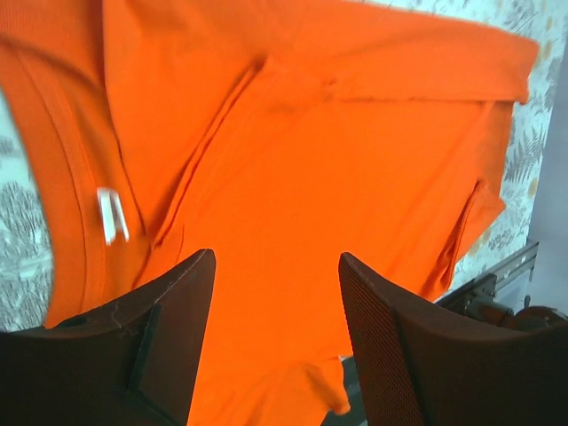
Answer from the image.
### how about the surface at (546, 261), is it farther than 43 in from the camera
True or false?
False.

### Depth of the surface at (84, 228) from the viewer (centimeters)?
20.4 cm.

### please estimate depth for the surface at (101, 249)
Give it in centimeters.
Roughly 21.2 cm from the viewpoint.

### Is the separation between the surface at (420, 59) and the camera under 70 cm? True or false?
True.

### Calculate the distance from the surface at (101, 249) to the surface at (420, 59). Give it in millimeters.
Roughly 343 mm in a straight line.

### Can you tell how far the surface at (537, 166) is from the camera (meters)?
Roughly 0.633 m.

